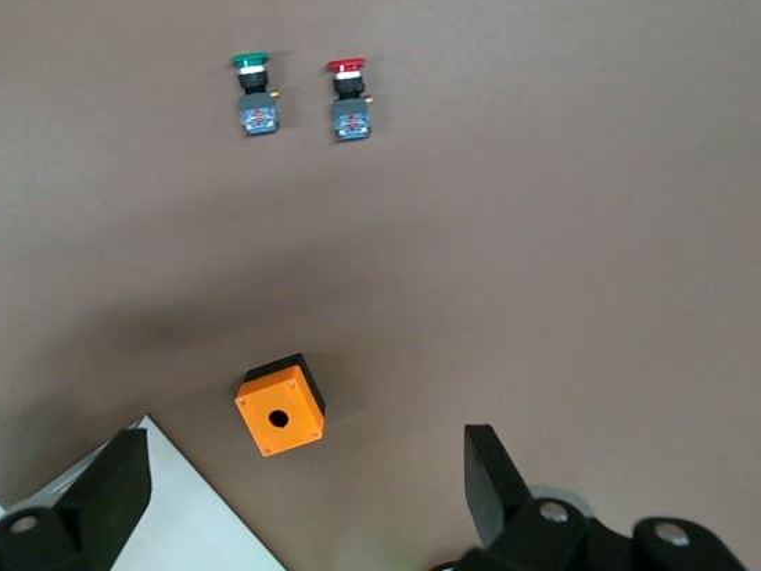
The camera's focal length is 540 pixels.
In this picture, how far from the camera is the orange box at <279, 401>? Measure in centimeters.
58.1
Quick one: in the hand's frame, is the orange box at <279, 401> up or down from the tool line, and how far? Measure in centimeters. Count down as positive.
16.2
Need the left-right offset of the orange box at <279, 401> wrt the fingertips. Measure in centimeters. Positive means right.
-5.4
